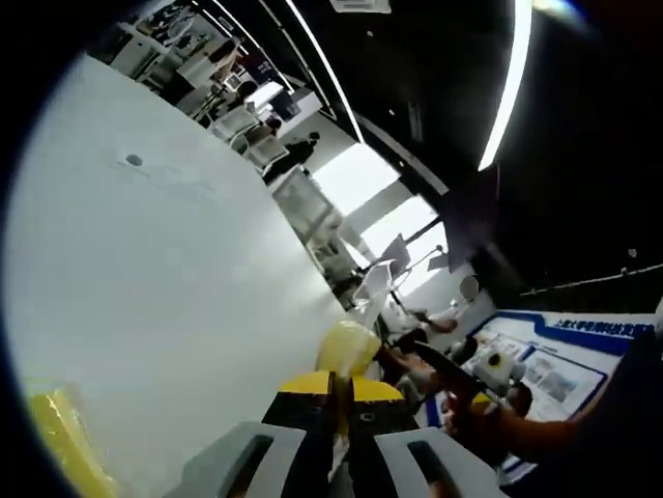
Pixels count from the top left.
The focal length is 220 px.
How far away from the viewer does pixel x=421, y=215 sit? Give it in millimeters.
4198 millimeters.
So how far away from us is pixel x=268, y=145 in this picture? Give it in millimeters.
2305 millimeters.
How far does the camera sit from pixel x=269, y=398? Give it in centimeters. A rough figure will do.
22 centimeters.
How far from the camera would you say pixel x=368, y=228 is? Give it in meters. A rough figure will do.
4.37 meters.
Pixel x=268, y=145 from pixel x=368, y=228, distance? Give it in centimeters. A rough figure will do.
261 centimeters.
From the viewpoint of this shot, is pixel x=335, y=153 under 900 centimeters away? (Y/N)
Y.
